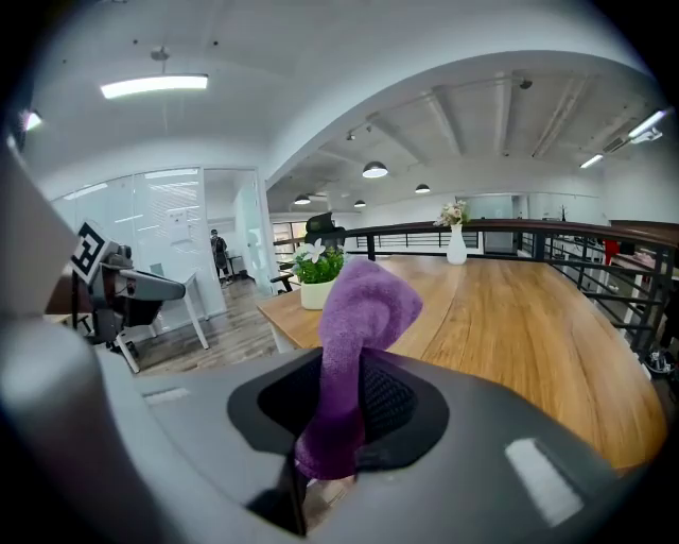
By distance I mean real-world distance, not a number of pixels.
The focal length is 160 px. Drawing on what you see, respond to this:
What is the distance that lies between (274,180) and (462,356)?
343.5cm

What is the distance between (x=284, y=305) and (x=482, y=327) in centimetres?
54.3

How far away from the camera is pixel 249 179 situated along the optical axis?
106.25 inches

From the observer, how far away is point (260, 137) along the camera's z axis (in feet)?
7.744

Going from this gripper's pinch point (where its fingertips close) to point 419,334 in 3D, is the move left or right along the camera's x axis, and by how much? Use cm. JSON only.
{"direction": "right", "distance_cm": 16.4}

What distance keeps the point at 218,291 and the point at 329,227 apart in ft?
7.361

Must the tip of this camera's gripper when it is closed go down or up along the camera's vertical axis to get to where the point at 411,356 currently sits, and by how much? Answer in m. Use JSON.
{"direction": "down", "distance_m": 0.095}

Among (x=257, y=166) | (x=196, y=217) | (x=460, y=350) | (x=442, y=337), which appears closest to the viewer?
(x=460, y=350)

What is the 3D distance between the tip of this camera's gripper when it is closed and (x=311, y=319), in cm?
31.5

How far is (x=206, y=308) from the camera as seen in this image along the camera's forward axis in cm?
211.3

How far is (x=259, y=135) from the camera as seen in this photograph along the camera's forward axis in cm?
233.4

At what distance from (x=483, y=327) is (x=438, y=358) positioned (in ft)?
0.471

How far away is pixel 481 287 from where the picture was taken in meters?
0.431

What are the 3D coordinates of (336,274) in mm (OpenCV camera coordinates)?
(-15, 17, 475)

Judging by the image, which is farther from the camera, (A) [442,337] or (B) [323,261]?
(B) [323,261]

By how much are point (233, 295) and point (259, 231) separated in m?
1.594

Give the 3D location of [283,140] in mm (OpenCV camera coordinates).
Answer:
(-920, -2034, 2055)

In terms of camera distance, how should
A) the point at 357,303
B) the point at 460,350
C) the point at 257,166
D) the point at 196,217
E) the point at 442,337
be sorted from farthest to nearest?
the point at 257,166
the point at 196,217
the point at 442,337
the point at 460,350
the point at 357,303

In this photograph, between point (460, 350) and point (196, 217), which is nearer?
point (460, 350)

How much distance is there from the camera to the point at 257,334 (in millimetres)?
1636

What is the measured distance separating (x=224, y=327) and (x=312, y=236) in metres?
1.731

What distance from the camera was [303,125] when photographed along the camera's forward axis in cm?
164.7

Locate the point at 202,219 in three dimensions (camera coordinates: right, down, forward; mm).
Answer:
(-2194, -780, 1981)

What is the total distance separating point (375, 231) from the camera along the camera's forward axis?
139.2 centimetres

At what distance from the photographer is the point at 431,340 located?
26.7 centimetres

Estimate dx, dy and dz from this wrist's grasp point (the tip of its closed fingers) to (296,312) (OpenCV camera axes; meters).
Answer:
(-0.124, 0.074, 0.338)

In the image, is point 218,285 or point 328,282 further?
point 218,285
